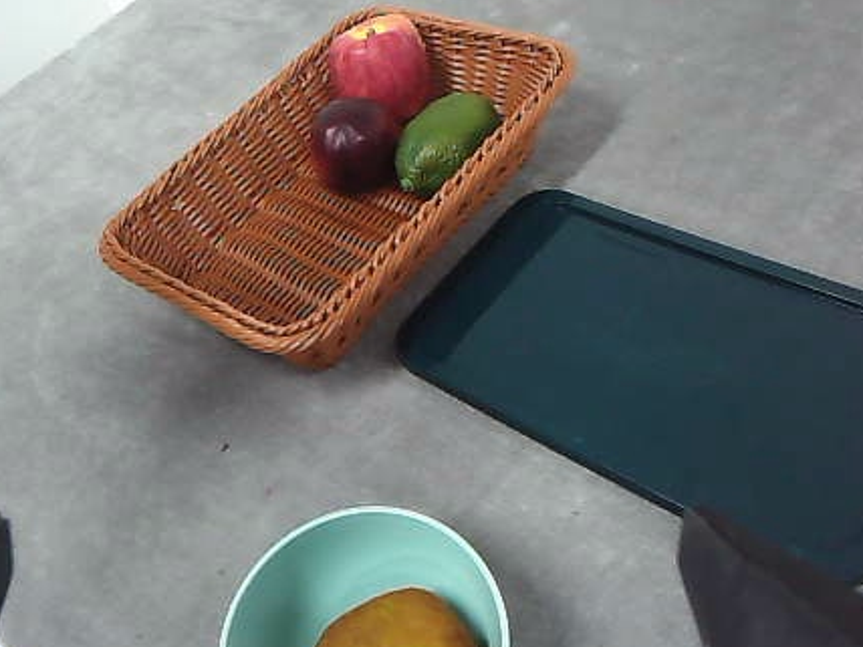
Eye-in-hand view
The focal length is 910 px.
The bowl @ (x=349, y=555) lies ahead of the gripper tips, along the gripper axis, by 25.2 cm.
